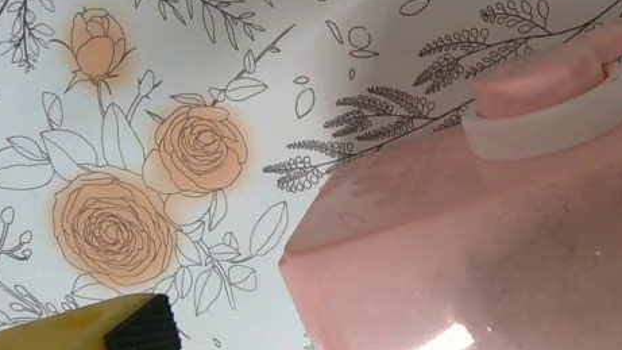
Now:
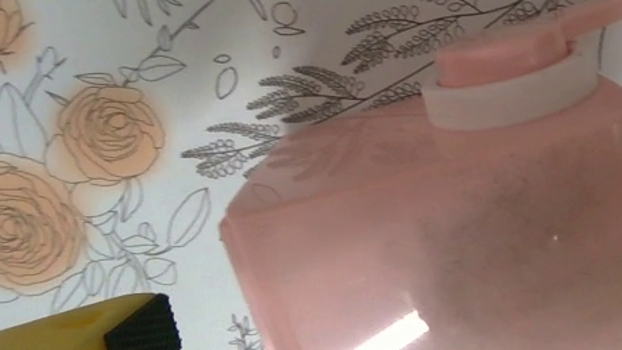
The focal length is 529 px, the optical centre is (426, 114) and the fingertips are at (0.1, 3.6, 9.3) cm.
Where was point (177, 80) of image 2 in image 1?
[260, 100]
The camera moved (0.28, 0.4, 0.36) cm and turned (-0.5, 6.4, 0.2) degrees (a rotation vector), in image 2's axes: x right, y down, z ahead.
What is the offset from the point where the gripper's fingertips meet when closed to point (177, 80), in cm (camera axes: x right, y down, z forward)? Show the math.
Match in image 1: (260, 100)
Lens distortion: small, but there's too little parallax to triangulate reliably
Depth by eye ≈ 13.5 cm
Right of the camera = (x - centre x) × depth / focal length = (177 - 426) × 13.5 / 529 = -6.4 cm
Down from the camera = (y - centre y) × depth / focal length = (80 - 114) × 13.5 / 529 = -0.9 cm
From the fingertips = (right, down, depth) - fingertips = (-6.4, -0.9, 13.5) - (0.1, 3.6, 9.3) = (-6.5, -4.5, 4.2) cm
Between the fingers? no
